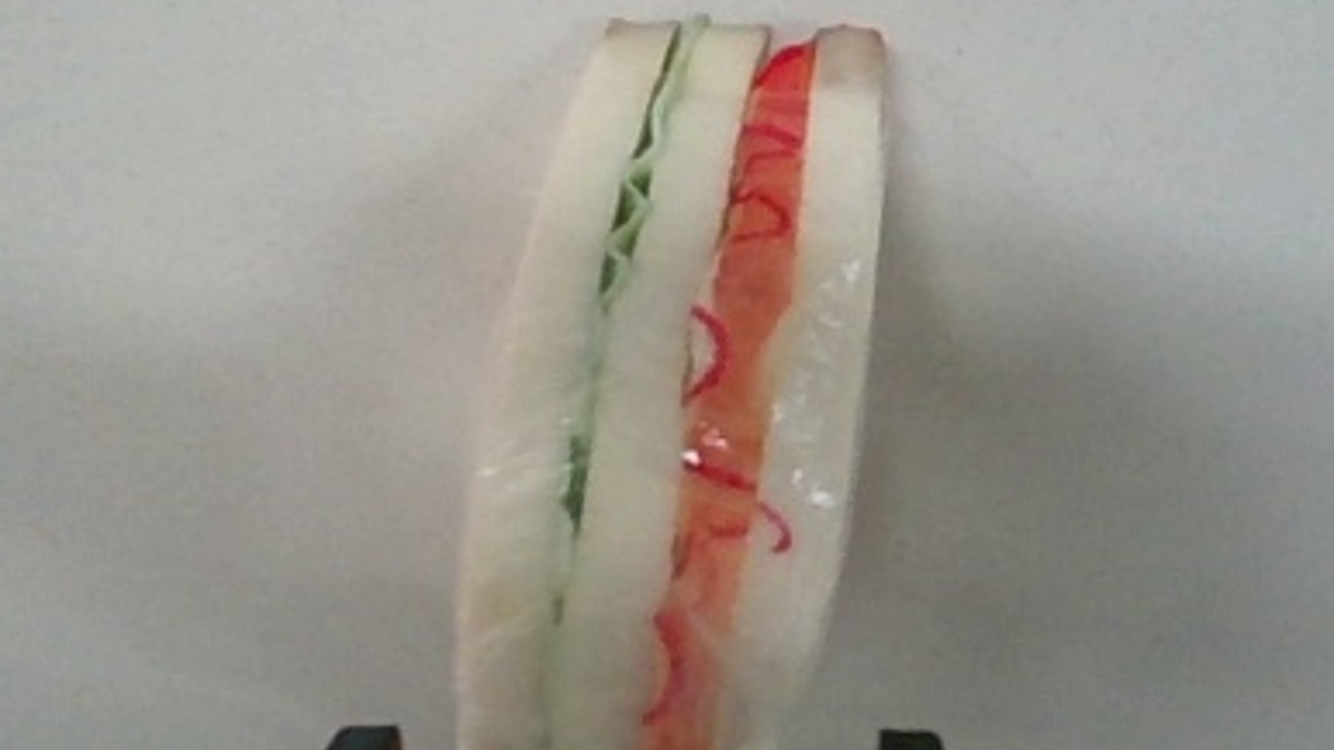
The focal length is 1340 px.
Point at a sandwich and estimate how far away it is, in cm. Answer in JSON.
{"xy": [672, 482], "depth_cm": 15.7}
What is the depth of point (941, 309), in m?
0.231
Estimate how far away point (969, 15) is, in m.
0.218
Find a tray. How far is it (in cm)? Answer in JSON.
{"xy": [84, 202], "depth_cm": 23.3}
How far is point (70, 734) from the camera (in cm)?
26.4
